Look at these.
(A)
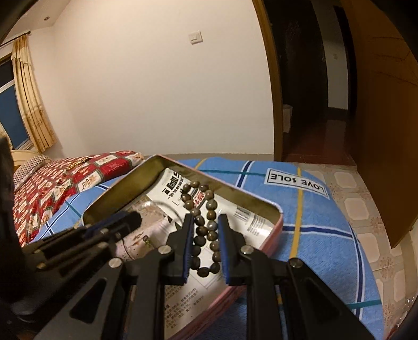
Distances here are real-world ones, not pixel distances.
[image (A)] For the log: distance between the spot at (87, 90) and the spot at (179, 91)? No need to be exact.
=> 45 inches.
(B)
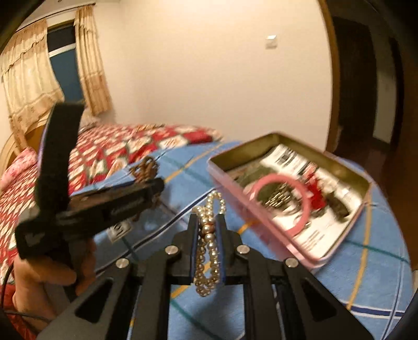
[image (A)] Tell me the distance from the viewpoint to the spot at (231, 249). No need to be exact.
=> 3 inches.
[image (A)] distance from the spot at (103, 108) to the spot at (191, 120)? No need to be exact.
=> 39 inches.
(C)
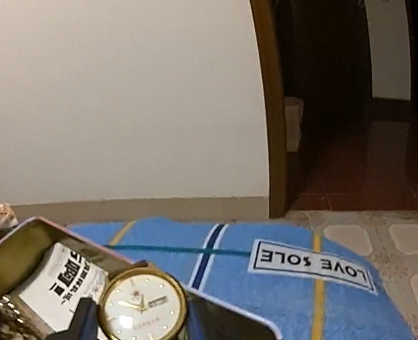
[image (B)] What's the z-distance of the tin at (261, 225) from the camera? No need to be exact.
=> 6 inches.
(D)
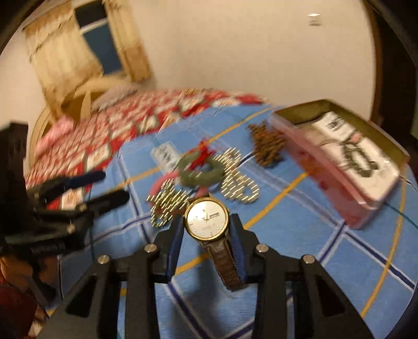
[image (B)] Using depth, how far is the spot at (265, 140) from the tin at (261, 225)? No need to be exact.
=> 7 inches.
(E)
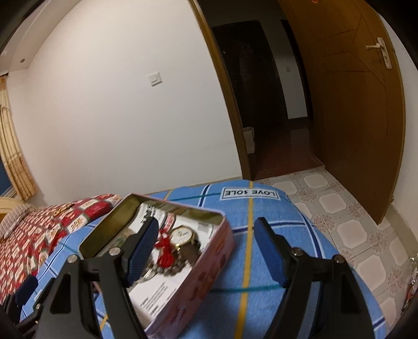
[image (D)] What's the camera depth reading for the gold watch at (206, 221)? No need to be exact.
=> 4 inches.
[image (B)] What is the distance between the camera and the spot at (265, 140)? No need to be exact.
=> 10 inches.
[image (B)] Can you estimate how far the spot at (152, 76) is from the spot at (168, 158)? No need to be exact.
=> 69 inches.
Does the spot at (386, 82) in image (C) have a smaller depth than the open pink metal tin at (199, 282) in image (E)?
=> No.
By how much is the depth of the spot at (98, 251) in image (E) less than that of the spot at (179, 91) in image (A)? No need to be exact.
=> 35 inches.
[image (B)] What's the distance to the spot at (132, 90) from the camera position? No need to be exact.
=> 73 inches.
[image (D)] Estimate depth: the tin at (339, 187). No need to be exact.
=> 4 inches.
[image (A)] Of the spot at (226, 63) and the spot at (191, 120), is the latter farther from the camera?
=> Yes.
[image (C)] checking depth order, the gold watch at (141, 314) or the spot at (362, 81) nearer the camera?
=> The gold watch at (141, 314).
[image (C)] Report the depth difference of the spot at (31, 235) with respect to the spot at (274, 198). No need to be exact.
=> -42 inches.
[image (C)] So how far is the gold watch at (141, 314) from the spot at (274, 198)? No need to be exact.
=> 48 inches.
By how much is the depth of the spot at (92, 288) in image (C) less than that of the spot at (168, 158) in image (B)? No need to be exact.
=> 5 inches.
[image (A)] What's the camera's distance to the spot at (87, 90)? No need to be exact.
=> 49 inches.
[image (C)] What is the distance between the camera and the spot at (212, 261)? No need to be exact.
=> 8 inches.
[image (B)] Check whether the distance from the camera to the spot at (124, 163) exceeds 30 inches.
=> No.
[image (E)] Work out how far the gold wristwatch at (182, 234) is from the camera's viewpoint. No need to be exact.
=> 8 inches.
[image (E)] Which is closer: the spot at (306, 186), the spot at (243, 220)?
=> The spot at (243, 220).
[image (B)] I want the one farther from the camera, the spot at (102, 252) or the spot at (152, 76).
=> The spot at (152, 76).
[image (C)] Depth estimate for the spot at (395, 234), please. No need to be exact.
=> 44 inches.
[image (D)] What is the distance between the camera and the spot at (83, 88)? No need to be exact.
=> 51 inches.
